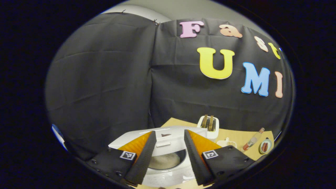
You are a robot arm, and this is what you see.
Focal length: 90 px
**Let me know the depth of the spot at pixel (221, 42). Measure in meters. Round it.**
0.51

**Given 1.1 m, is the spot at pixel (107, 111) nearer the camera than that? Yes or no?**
yes

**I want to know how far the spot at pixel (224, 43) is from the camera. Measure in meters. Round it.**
0.49

